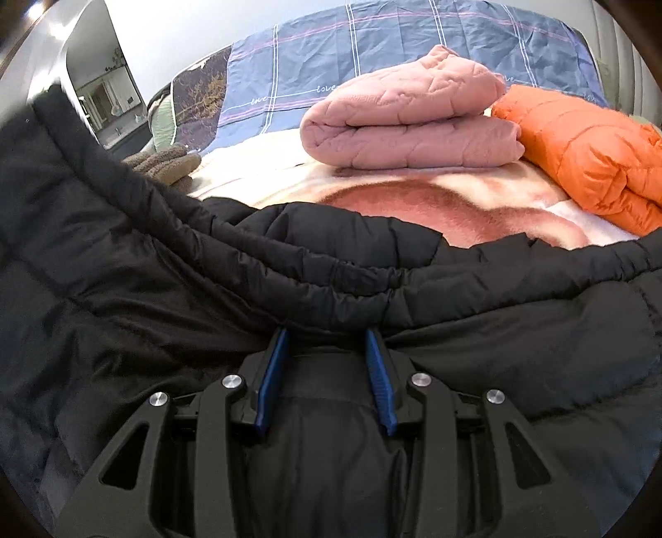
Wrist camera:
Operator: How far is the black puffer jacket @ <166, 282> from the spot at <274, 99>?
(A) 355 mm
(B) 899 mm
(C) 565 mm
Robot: B
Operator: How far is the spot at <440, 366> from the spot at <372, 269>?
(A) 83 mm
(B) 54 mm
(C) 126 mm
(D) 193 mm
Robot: B
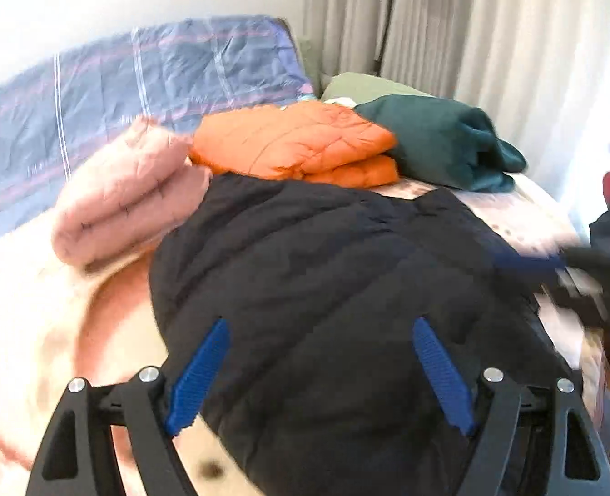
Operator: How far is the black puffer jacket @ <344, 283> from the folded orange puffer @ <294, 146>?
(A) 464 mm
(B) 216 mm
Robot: B
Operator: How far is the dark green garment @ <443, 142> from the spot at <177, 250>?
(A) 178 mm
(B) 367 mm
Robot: B
